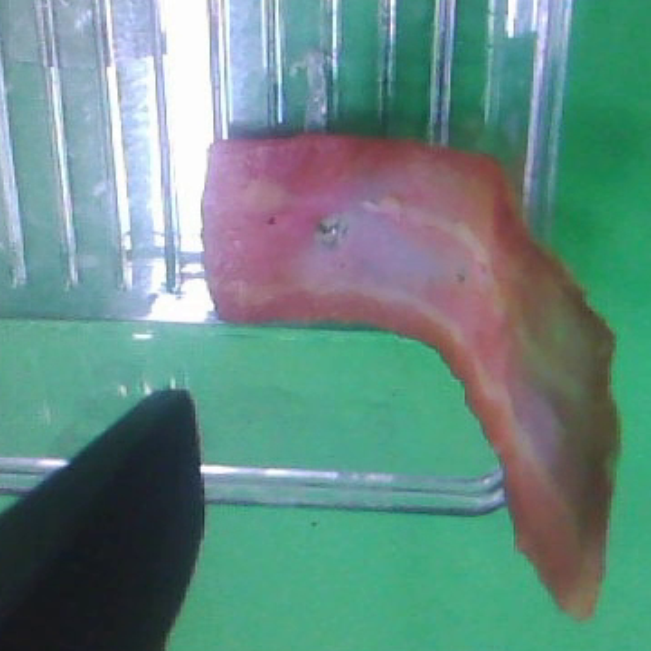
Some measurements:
The lateral shift required before the jaws line up with the bacon at [398, 259] is 0.006 m to the left.
Moving straight along its axis, the tool tip reaches the level of the bacon at [398, 259] after 0.067 m.
